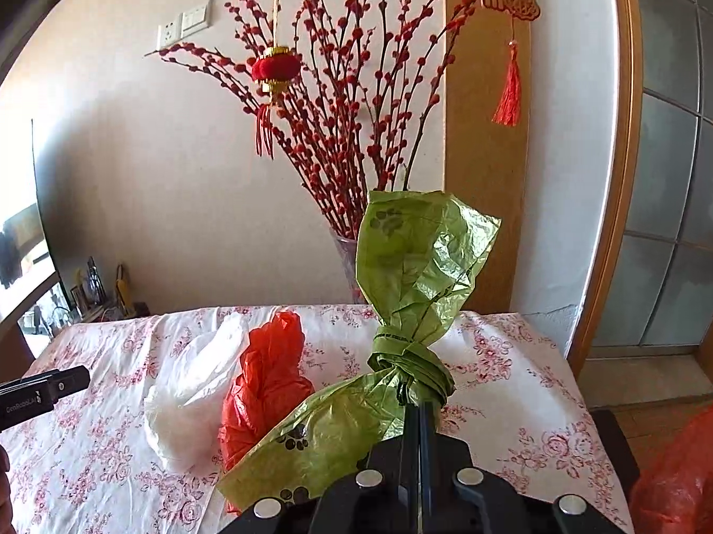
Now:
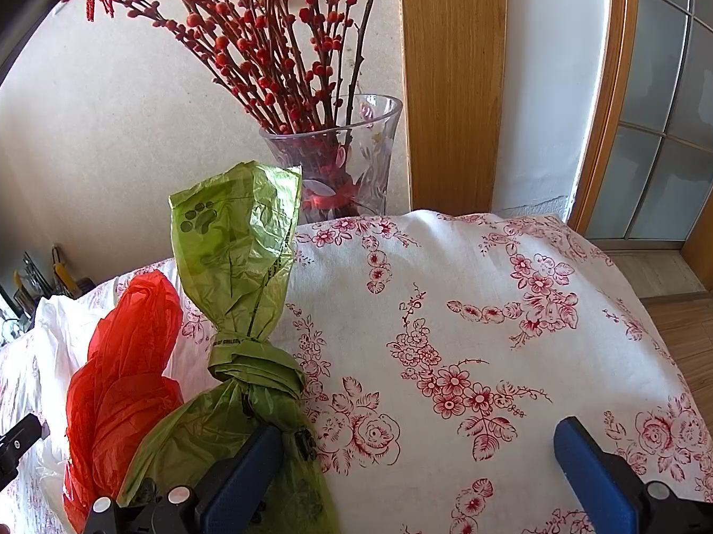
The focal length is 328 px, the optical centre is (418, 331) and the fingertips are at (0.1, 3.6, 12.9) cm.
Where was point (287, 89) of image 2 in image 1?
[354, 205]
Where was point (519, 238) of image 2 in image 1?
[483, 327]
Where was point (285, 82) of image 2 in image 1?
[353, 199]
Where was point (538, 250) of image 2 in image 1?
[493, 334]
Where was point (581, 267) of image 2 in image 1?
[521, 345]
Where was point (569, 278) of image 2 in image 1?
[509, 350]
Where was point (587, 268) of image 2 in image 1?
[527, 347]
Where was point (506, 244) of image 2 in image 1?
[475, 329]
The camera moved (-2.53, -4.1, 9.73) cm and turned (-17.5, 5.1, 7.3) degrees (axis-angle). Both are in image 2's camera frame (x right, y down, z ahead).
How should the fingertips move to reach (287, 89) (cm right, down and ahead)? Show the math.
Same point in image 1: (354, 205)
Lens distortion: too large to triangulate
Depth by eye ~ 18.5 cm
Right of the camera ~ -10.1 cm
Down from the camera ~ -18.6 cm
Offset = (right, down, depth) - fingertips = (-10.1, -18.6, 18.5) - (0.1, 3.6, 12.9) = (-10.2, -22.2, 5.6) cm
Between the fingers? no
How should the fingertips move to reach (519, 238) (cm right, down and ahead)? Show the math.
Same point in image 1: (483, 327)
Lens distortion: small
Corrected for the turn = (483, 327) rotated by (17.5, -5.1, -7.3) degrees = (448, 217)
Parallax in x = 448 - 519 = -71 px
Pixels from centre = 448 - 418 = 30 px
Depth = (focal length * move right - pixels from centre * move ahead) / parallax = (328 * (-2.53) - 30 * 9.73) / (-71) = (-829.84 - 291.9) / (-71) = -1121.74 / (-71) = 15.8 cm
Right of the camera ~ 5.2 cm
Down from the camera ~ -4.8 cm
Offset = (right, down, depth) - fingertips = (5.2, -4.8, 15.8) - (0.1, 3.6, 12.9) = (5.1, -8.4, 2.9) cm
Between the fingers? no
